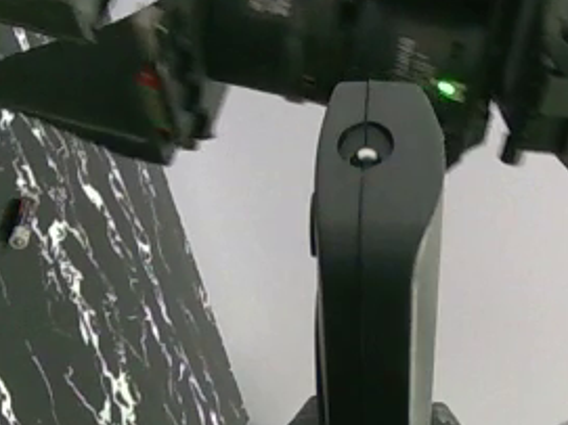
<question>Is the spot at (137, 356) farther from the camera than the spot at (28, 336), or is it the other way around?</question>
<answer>The spot at (137, 356).</answer>
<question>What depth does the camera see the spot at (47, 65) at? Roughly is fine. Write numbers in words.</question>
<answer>Thirty-six centimetres.</answer>
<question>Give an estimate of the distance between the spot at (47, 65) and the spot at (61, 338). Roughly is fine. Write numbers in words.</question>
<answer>Twenty-one centimetres.</answer>
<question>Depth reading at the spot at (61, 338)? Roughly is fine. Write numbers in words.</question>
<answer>Fifty-two centimetres.</answer>
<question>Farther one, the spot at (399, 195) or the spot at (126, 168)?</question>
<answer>The spot at (126, 168).</answer>
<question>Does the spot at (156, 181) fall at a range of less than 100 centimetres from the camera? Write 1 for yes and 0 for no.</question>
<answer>1</answer>
